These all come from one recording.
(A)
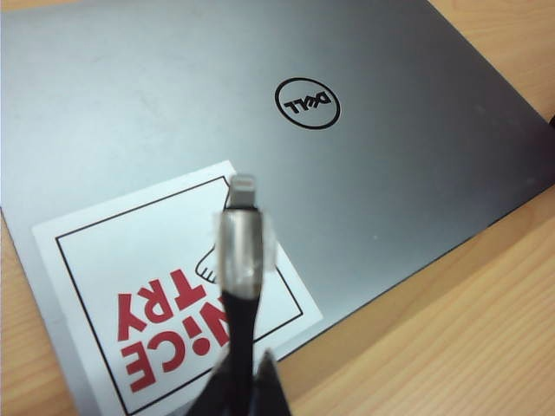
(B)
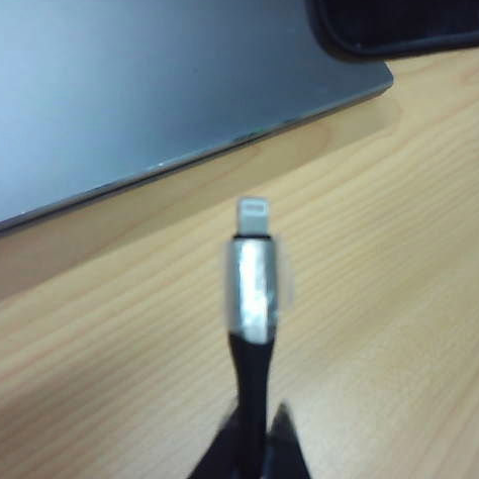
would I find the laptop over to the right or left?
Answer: left
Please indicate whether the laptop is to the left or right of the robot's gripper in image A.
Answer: right
